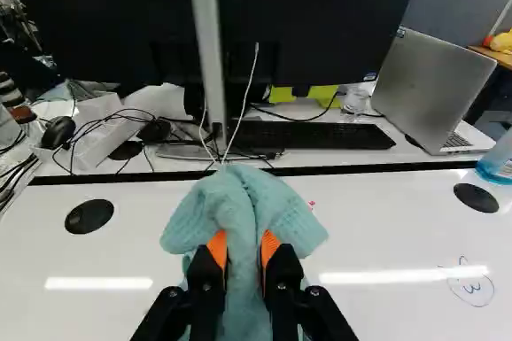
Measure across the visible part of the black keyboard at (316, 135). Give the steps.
True size ≈ 41.3 cm
Endpoints: (237, 133), (389, 137)
Size in the image = √((389 - 237)² + (137 - 133)²) = 152 px
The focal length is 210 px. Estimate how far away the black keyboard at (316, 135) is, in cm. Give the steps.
Distance = focal length × true size / size in the image = 210 × 41.3 / 152 = 57.1 cm
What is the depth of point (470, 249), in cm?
37.6
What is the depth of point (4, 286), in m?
0.320
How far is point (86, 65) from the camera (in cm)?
47.1
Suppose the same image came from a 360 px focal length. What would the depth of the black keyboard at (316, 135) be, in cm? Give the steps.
Distance = focal length × true size / size in the image = 360 × 41.3 / 152 = 97.8 cm
